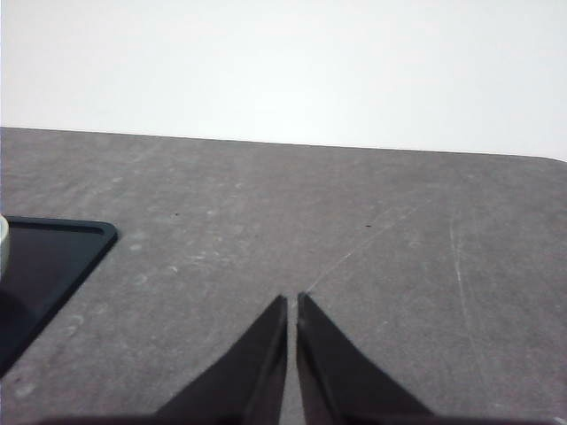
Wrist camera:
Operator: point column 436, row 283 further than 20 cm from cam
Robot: yes
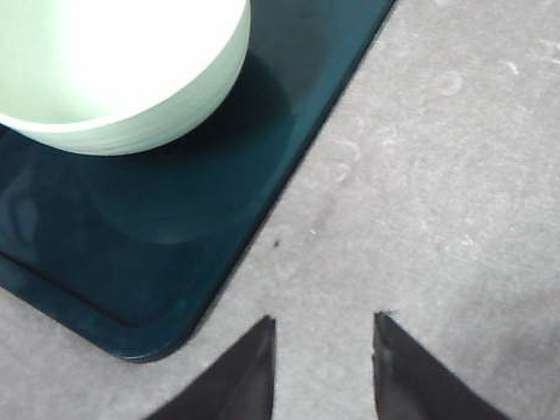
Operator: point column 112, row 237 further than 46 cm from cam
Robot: no
